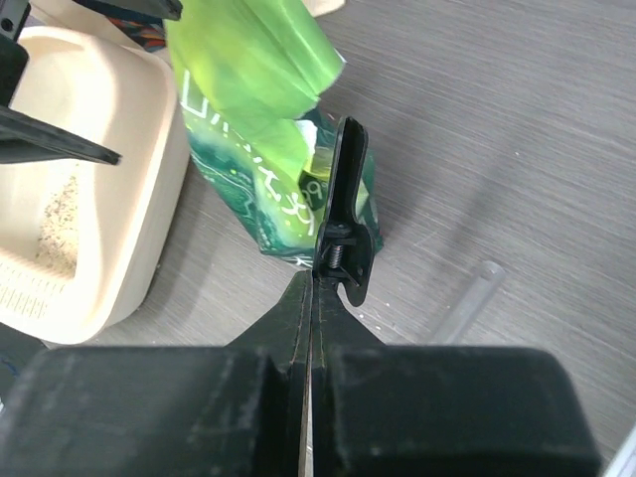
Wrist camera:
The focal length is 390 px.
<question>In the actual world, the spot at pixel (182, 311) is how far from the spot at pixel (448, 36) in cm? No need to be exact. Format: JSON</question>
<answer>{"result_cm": 46}</answer>
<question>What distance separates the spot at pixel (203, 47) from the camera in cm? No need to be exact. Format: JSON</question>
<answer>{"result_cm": 27}</answer>
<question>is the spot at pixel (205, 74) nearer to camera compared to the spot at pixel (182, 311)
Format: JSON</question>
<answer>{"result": true}</answer>
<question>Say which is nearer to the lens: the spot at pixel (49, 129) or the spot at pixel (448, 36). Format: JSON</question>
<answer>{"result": "spot at pixel (49, 129)"}</answer>
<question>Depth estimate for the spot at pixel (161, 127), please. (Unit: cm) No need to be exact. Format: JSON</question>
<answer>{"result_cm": 44}</answer>
